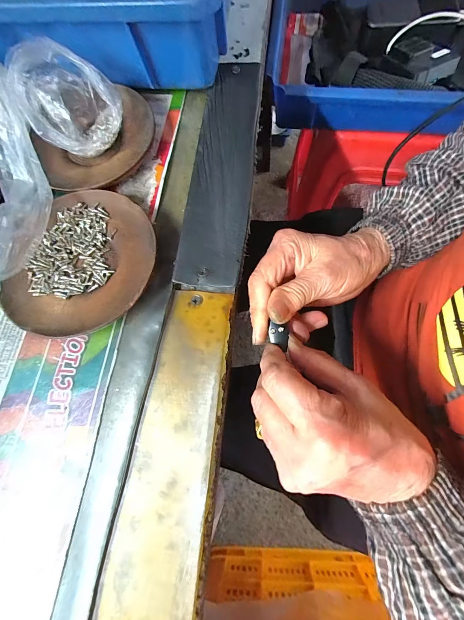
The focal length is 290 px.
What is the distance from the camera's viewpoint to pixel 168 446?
199 millimetres

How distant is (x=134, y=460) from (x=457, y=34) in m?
0.708

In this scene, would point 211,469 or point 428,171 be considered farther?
point 428,171

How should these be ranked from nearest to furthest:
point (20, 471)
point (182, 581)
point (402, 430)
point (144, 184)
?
point (402, 430) → point (182, 581) → point (20, 471) → point (144, 184)

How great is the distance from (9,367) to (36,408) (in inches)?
1.48

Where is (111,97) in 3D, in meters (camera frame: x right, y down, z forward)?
(-0.102, -0.183, 0.233)

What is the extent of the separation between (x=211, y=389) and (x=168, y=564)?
0.320 feet

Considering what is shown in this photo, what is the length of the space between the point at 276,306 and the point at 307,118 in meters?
0.336

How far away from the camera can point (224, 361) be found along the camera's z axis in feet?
0.684

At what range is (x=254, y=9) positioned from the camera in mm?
284

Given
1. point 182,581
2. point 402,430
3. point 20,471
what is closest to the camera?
point 402,430

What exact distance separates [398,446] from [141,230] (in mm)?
216

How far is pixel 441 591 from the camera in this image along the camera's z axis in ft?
0.486

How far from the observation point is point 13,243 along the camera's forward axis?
0.652 feet

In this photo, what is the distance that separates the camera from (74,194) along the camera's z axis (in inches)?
9.12

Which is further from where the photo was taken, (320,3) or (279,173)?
(279,173)

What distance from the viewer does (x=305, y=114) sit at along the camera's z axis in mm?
366

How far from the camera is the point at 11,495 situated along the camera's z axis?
0.206m

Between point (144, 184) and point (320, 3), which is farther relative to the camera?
point (320, 3)

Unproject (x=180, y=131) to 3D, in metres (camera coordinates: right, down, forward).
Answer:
(-0.048, -0.168, 0.254)

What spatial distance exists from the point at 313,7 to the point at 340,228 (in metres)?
0.403

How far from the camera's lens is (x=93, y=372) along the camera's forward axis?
0.705 ft

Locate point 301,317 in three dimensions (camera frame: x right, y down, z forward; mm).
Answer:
(54, 4, 219)
